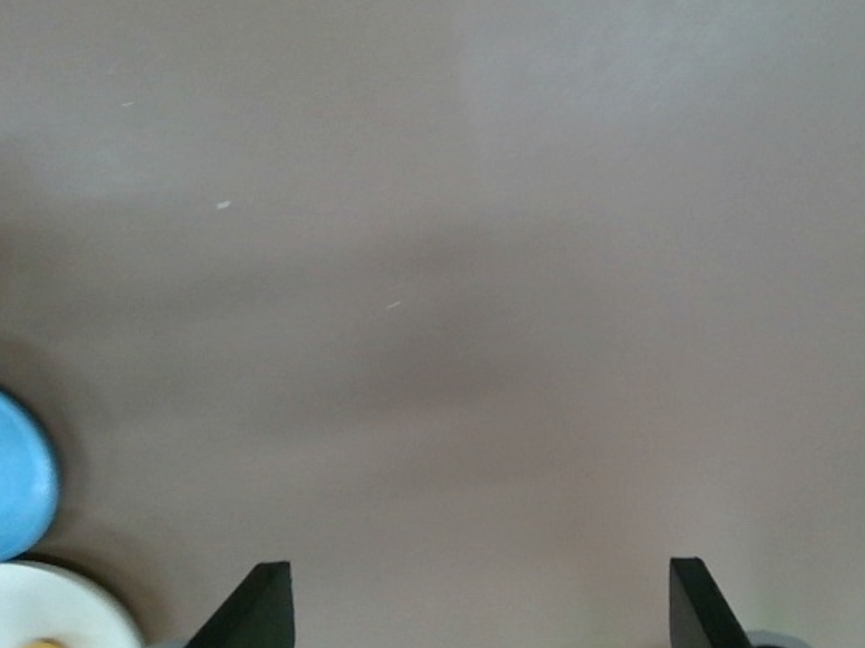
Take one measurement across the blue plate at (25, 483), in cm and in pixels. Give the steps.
Real span ≈ 13.4 cm
Opposite edges: (24, 410), (24, 551)
Apparent span = 551 − 410 = 141 px
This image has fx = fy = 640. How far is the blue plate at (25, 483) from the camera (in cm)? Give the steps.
Distance = focal length × real span / apparent span = 640 × 13.4 / 141 = 60.8 cm
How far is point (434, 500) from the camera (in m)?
0.61
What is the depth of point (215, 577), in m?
0.64
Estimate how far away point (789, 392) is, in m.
0.57
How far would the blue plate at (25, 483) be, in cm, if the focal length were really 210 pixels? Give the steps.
Distance = focal length × real span / apparent span = 210 × 13.4 / 141 = 20.0 cm
